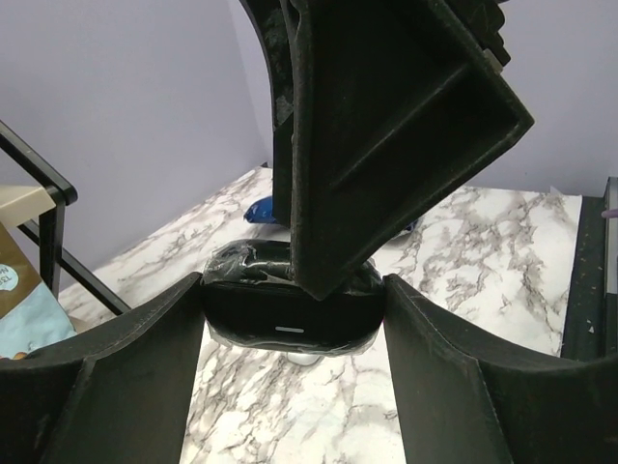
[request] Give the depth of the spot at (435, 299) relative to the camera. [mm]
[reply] 469 millimeters.
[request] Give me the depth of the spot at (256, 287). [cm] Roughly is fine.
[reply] 13 centimeters.
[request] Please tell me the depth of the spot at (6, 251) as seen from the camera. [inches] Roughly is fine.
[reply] The depth is 12 inches.
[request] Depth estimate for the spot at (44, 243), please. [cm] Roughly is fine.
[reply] 46 centimeters from the camera.
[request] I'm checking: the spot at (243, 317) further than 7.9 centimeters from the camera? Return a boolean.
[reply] True
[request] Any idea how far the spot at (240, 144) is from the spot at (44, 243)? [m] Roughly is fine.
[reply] That's roughly 0.55 meters.
